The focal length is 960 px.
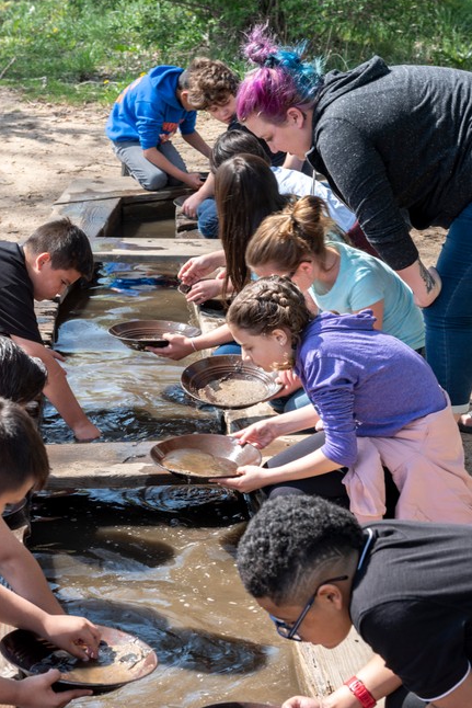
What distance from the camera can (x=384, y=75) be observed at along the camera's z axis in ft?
10.9

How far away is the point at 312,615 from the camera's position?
1.88m

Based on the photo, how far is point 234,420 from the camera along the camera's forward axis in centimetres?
378

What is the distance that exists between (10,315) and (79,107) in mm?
6251

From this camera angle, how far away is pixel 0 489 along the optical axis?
6.87 ft

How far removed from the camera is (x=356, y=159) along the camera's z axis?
320 centimetres

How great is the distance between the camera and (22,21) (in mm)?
13017

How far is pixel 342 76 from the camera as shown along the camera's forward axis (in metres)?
3.37

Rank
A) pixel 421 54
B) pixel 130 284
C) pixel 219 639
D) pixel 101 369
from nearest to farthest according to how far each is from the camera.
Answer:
pixel 219 639, pixel 101 369, pixel 130 284, pixel 421 54

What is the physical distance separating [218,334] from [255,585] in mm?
2374

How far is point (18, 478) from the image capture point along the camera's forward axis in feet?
6.92

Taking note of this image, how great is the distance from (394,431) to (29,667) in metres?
1.21

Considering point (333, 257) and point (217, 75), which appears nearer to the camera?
point (333, 257)

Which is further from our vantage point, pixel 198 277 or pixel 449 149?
pixel 198 277

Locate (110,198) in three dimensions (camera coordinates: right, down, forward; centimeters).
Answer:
(-86, -106, 655)

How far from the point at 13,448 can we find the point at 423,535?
89 cm

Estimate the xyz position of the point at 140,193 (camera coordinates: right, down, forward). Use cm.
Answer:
(-67, -112, 671)

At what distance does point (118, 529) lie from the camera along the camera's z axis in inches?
134

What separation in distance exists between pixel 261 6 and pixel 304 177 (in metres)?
6.68

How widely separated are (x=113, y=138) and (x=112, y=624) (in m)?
4.77

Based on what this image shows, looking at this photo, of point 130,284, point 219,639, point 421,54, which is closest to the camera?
point 219,639

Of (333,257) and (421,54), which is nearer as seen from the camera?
(333,257)

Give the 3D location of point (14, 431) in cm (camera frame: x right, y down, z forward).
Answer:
(-49, 17, 214)
